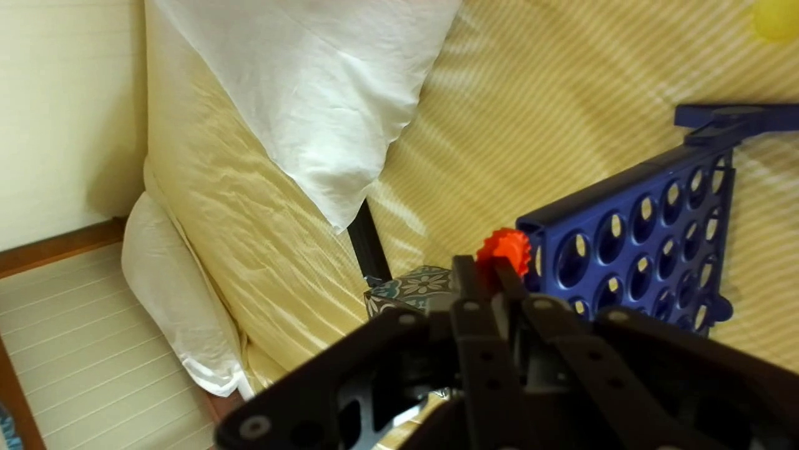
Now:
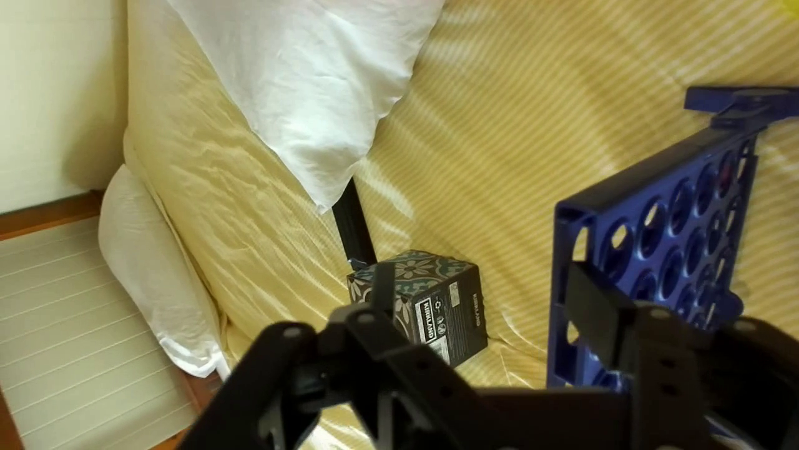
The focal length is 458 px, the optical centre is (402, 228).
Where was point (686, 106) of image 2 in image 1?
[676, 123]
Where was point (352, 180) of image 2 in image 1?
[365, 201]
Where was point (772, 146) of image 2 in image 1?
[754, 159]
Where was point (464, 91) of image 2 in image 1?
[468, 115]
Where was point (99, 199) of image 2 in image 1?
[122, 226]
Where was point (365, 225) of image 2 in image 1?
[379, 244]
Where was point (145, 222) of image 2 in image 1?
[166, 246]
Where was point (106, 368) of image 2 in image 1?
[132, 390]
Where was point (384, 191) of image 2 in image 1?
[397, 210]
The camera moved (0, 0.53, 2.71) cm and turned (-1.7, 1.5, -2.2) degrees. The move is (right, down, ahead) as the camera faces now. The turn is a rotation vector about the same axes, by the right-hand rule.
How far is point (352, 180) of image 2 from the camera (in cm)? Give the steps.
In image 1: (365, 201)
Lens distortion: small
Corrected for the turn = (365, 201) rotated by (1.7, -1.5, 2.2) degrees = (354, 186)
Parallax in y = 186 − 180 = 6 px, too small to triangulate
Estimated depth ≈ 64.1 cm
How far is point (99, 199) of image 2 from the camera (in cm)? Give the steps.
In image 1: (122, 226)
Lens distortion: small
Corrected for the turn = (122, 226) rotated by (1.7, -1.5, 2.2) degrees = (106, 201)
Parallax in x = 106 − 99 = 7 px, too small to triangulate
Estimated depth ≈ 160.8 cm
